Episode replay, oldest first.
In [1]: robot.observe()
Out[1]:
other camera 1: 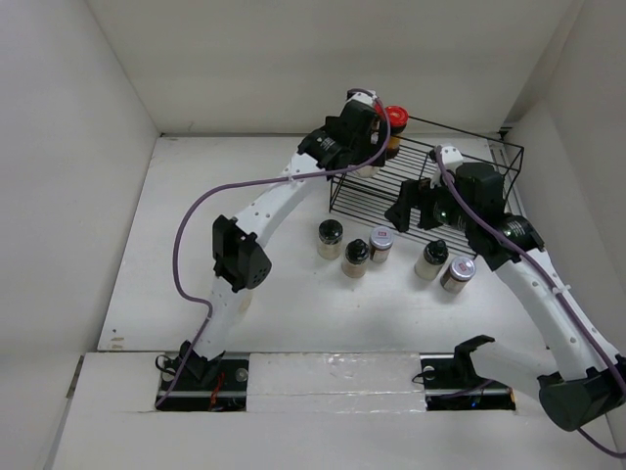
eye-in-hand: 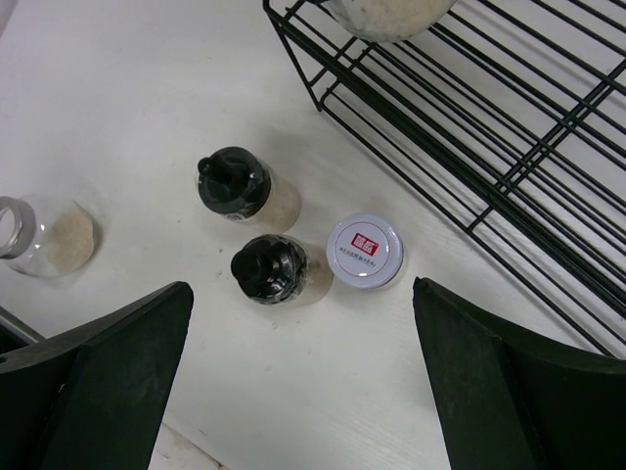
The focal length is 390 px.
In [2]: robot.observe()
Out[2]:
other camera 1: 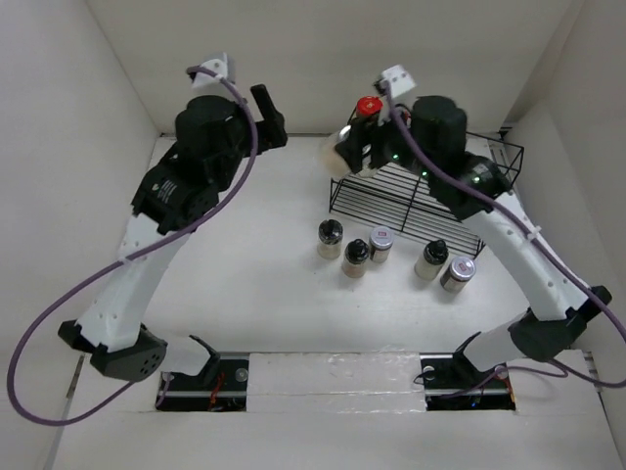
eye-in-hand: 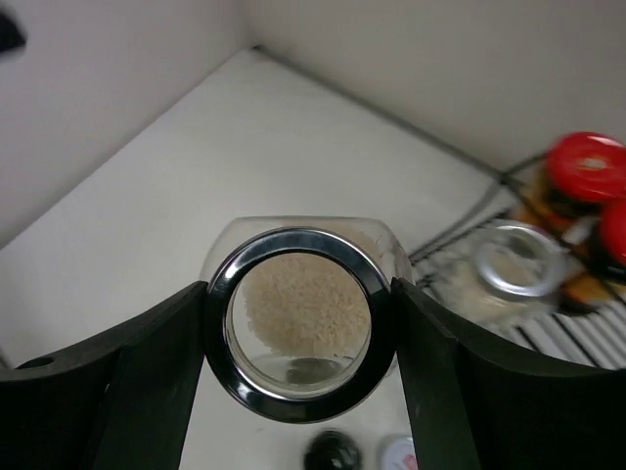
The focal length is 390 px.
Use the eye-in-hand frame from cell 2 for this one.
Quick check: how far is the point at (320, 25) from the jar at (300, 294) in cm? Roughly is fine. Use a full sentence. The point at (320, 25) and the jar at (300, 294) sit about 65 centimetres from each other.
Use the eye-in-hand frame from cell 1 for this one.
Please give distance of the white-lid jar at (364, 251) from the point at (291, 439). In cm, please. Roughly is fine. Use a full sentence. The distance from the white-lid jar at (364, 251) to the point at (291, 439) is 22 centimetres.
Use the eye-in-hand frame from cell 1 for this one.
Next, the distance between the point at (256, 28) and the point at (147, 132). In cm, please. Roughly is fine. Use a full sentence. distance from the point at (256, 28) to the point at (147, 132) is roughly 19 centimetres
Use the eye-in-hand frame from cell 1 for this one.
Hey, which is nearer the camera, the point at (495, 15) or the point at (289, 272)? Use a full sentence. Between the point at (289, 272) and the point at (495, 15), the nearer to the camera turns out to be the point at (289, 272).
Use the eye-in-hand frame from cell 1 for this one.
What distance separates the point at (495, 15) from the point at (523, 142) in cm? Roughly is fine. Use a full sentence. The actual distance between the point at (495, 15) and the point at (523, 142) is close to 14 centimetres.
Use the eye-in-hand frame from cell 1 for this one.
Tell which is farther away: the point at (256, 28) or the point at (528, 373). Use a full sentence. Of the point at (256, 28) and the point at (528, 373), the one with the larger depth is the point at (256, 28).
